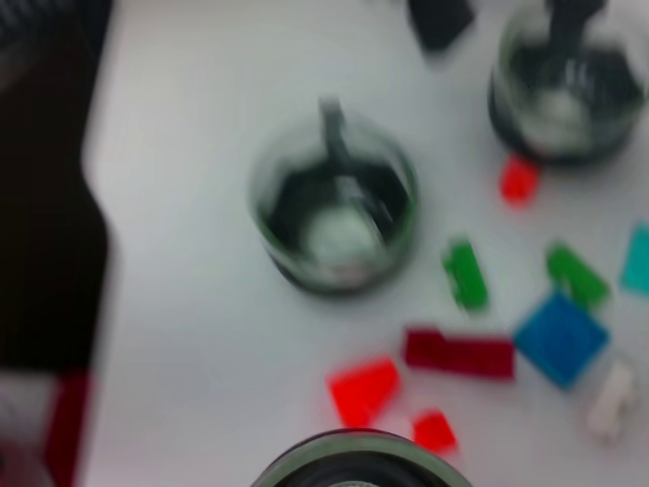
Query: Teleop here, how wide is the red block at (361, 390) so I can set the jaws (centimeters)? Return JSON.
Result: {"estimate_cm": 3.2}
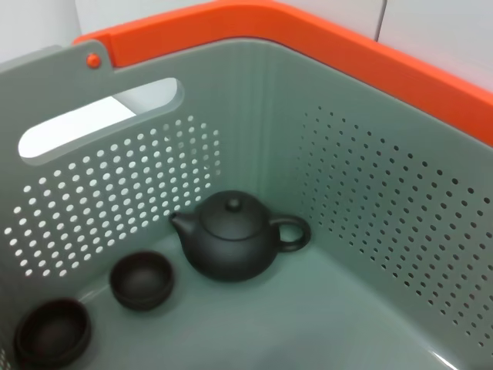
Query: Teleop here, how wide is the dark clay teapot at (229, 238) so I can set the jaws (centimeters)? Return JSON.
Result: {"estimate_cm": 8.6}
